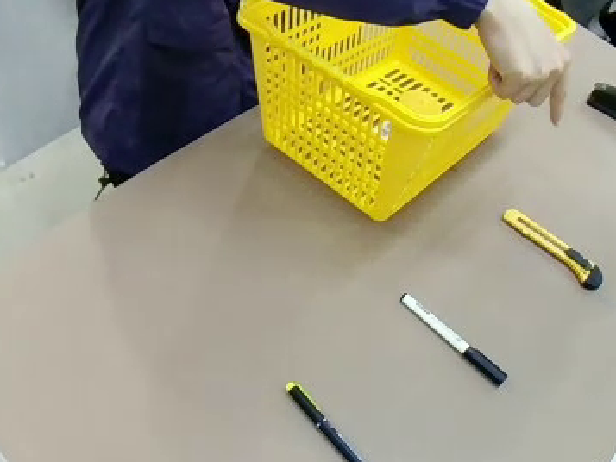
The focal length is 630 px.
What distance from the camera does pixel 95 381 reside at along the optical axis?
1.790 ft

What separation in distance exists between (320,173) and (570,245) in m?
0.320

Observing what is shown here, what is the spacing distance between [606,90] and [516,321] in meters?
0.489

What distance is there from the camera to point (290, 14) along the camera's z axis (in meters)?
0.682

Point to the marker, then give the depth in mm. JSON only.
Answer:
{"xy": [452, 340], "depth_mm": 613}

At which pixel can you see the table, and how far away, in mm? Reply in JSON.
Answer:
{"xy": [164, 333], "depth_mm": 586}

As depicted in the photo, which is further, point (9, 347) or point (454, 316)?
point (454, 316)

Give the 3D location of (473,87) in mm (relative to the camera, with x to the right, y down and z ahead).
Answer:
(227, -205, 839)

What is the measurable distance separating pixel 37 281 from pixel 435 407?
421 millimetres

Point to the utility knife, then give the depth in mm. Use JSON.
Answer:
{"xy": [553, 247], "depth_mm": 709}

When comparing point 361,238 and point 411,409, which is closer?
point 411,409

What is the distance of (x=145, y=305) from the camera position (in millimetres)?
603

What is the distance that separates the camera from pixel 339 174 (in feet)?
2.242

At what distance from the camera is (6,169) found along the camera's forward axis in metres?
1.889

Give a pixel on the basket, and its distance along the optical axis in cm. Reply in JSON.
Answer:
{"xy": [371, 109], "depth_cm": 56.1}

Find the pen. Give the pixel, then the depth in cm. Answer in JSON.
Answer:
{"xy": [335, 438], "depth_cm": 53.1}

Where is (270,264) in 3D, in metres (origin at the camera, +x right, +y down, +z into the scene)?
(-0.040, 0.034, 0.650)

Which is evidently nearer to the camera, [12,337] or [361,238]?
[12,337]

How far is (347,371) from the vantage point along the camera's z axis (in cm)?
58.3

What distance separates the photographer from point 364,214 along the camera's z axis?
71.0 centimetres

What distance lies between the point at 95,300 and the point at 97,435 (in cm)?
14.2

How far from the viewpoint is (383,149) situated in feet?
1.959
